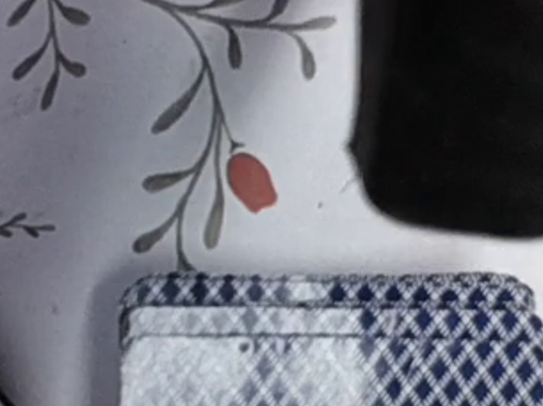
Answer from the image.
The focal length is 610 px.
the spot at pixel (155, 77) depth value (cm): 10
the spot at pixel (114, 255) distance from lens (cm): 10
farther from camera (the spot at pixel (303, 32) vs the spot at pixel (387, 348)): spot at pixel (303, 32)
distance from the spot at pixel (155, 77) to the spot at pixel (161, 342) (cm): 5
